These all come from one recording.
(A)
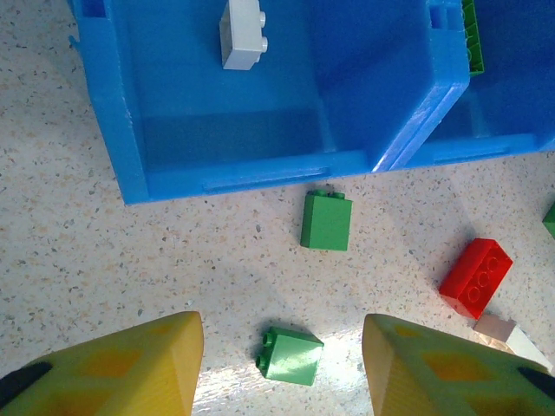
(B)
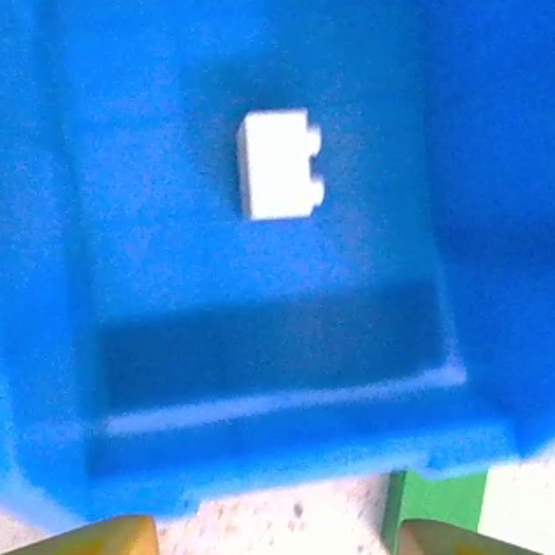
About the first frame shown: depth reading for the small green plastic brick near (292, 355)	0.24 meters
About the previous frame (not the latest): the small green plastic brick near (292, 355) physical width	0.04 meters
